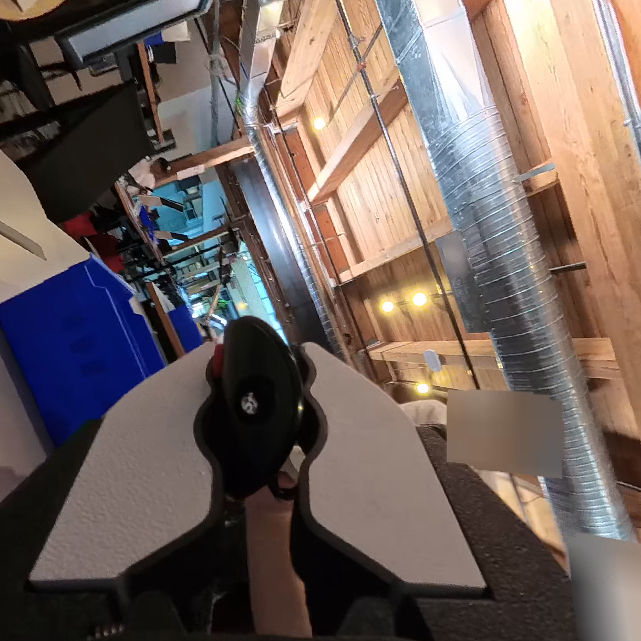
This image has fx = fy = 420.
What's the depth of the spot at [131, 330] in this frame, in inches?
22.0

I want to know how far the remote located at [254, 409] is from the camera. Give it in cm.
9.7

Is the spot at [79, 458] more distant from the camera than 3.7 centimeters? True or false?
True.

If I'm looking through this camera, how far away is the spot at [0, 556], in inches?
2.1

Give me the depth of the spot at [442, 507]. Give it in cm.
7.5

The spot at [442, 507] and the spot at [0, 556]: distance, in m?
0.073

